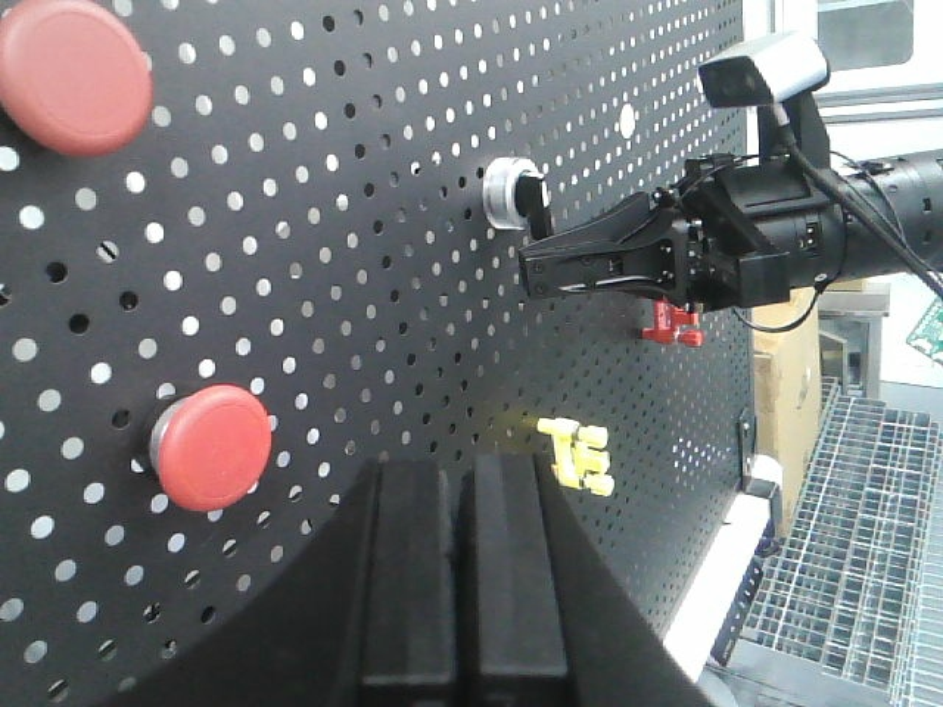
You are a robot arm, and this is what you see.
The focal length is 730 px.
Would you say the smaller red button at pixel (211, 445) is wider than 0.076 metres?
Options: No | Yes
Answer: No
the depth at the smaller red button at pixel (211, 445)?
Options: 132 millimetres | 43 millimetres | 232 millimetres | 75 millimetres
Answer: 232 millimetres
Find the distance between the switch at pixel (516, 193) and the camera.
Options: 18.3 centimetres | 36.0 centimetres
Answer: 36.0 centimetres
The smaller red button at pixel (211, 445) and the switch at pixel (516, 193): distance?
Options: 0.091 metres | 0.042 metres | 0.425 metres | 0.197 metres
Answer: 0.197 metres
